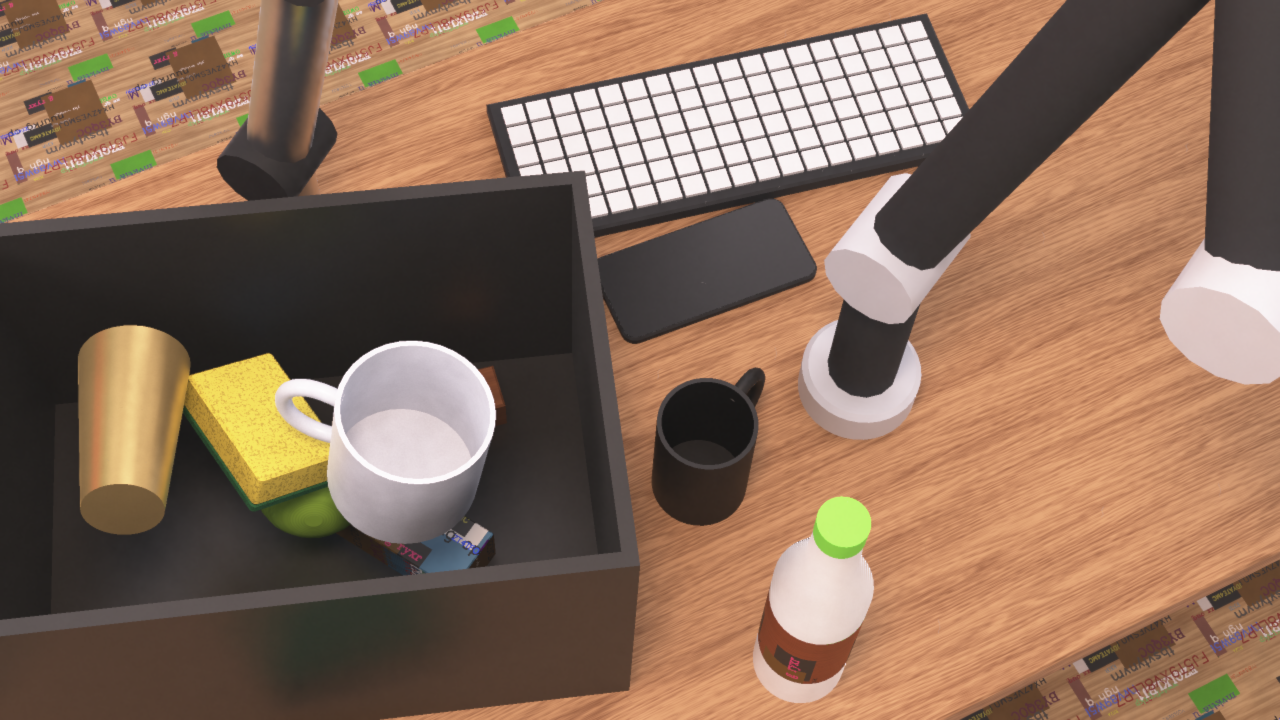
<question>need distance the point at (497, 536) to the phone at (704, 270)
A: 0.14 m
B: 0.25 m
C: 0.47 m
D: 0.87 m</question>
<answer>B</answer>
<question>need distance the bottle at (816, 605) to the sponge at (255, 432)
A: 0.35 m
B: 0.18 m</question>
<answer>A</answer>
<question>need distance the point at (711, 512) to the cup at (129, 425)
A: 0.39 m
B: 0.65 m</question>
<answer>A</answer>
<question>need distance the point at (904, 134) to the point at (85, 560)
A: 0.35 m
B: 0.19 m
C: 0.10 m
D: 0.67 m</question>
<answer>D</answer>
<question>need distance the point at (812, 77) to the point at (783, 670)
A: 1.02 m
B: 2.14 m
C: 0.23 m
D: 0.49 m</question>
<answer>D</answer>
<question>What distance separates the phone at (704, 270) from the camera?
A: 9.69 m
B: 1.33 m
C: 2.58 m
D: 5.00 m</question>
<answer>B</answer>
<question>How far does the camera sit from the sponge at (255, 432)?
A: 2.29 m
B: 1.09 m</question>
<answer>B</answer>
